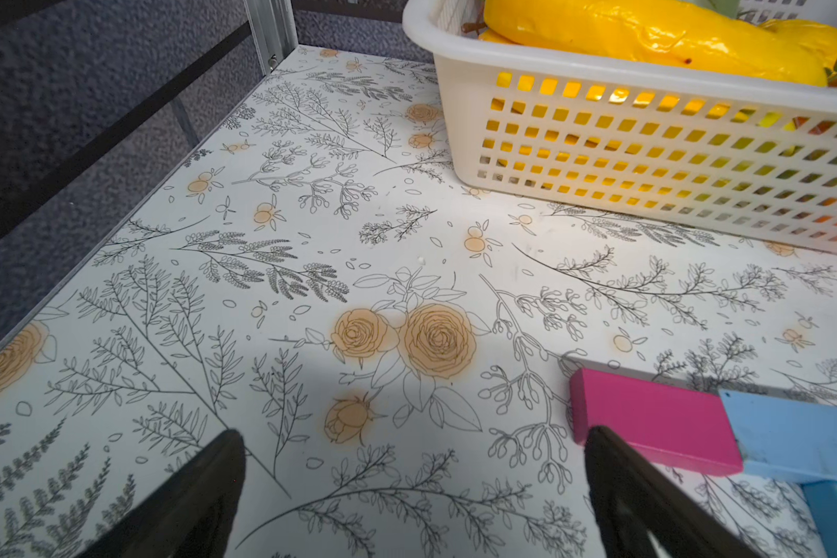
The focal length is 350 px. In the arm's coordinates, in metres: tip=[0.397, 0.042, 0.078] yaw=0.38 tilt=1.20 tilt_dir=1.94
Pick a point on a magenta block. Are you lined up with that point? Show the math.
Magenta block: pixel (657, 431)
Going straight down, the gripper lands at: (406, 487)
Offset right in the image: about 0.105 m
Offset up in the image: about 0.016 m
Image right, in the arm's axes = (cos(yaw), sin(yaw)) = (cos(0.38), sin(0.38)) = (0.929, 0.371)
Image up, in the arm's axes = (-sin(yaw), cos(yaw)) = (-0.371, 0.929)
Move = offset right * image right + offset up * image up = 0.105 * (0.929, 0.371) + 0.016 * (-0.371, 0.929) = (0.092, 0.054) m
Target = tip + move = (0.397, 0.042) + (0.092, 0.054) = (0.489, 0.096) m
Distance to move = sqrt(0.092^2 + 0.054^2) = 0.107 m
Lined up (within 0.02 m)? 0.107 >= 0.02, so no
